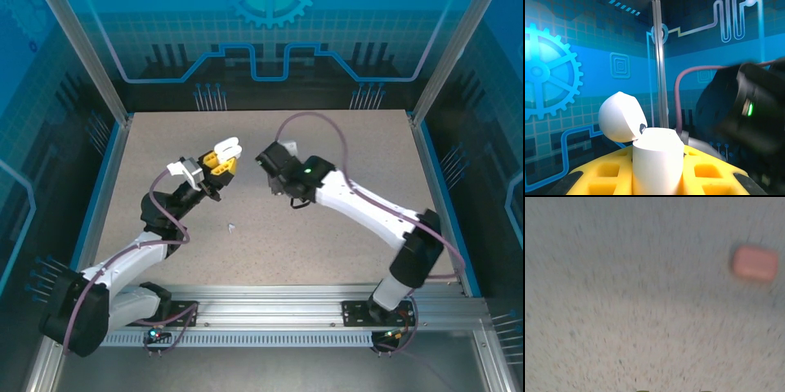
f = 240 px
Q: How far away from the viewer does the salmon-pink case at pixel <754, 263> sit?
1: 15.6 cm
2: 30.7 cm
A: 2
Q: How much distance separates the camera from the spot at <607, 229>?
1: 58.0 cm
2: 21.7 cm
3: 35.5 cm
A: 3
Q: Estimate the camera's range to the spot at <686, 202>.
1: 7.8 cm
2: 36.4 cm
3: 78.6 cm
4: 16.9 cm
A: 2
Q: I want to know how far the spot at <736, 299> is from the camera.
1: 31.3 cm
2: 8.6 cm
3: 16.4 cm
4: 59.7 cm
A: 1
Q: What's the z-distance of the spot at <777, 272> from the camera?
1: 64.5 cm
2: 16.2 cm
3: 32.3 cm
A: 3
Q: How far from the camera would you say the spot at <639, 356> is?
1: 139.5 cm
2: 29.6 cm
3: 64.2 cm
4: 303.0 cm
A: 2
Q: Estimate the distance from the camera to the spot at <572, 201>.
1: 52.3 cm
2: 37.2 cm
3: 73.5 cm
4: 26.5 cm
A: 2
